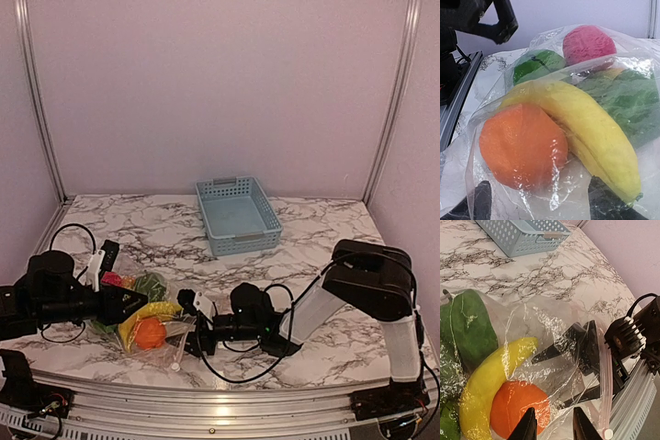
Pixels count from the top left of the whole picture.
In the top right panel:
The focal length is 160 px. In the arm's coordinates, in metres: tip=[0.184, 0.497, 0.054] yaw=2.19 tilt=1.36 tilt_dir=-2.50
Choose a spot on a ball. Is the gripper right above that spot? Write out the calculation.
Ball: at (522, 144)
Where the gripper would land: (543, 203)
Error right in the picture ≈ -0.009 m
Error up in the picture ≈ 0.030 m
Picture right, in the arm's axes = (cos(yaw), sin(yaw)) = (cos(2.19), sin(2.19)) = (-0.580, 0.814)
Picture up, in the arm's axes = (-sin(yaw), cos(yaw)) = (-0.814, -0.580)
Move = error right * picture right + error up * picture up = -0.009 * (-0.580, 0.814) + 0.030 * (-0.814, -0.580) = (-0.019, -0.025) m
New position = tip + move = (0.184, 0.497) + (-0.019, -0.025) = (0.165, 0.472) m
Length of the move = sqrt((-0.019)^2 + (-0.025)^2) = 0.031 m
Lined up (within 0.02 m)? 0.031 >= 0.02, so no
